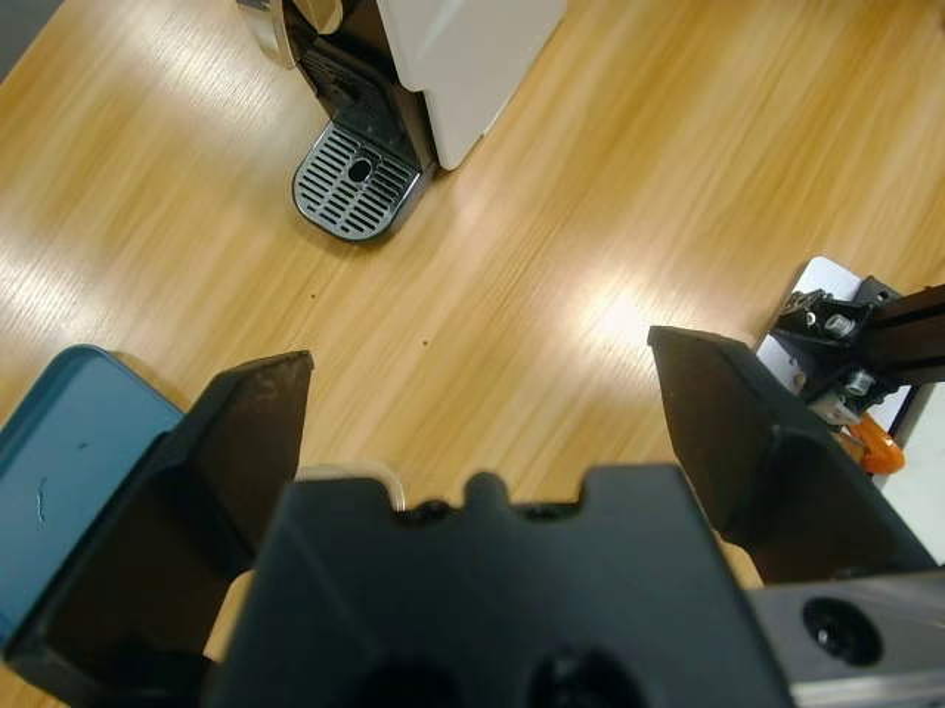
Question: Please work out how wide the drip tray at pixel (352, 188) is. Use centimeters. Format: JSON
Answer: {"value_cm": 8.6}

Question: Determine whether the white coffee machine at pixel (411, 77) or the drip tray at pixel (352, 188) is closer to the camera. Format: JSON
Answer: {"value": "white coffee machine"}

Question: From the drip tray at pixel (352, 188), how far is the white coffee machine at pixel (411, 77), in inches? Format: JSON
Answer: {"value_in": 4.4}

